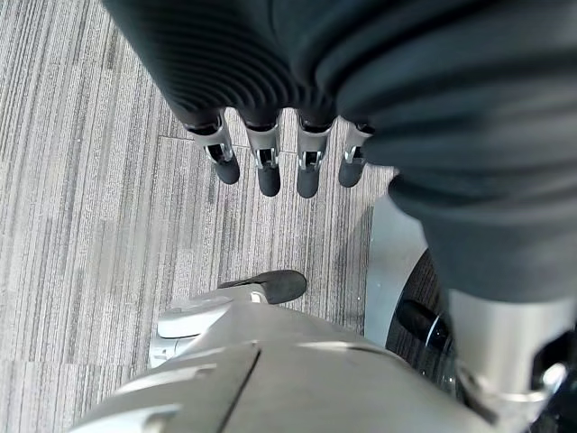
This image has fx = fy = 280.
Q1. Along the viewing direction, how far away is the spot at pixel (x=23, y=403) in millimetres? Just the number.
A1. 496

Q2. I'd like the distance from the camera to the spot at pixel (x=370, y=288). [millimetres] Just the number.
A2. 535

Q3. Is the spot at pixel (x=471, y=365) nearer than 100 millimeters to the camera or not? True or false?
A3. true

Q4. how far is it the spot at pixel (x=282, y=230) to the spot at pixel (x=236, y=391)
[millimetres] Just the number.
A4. 474

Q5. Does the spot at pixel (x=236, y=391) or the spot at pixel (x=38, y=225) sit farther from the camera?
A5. spot at pixel (x=38, y=225)

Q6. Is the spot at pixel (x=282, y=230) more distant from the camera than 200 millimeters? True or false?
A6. true

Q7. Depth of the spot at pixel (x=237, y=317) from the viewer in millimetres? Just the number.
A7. 216

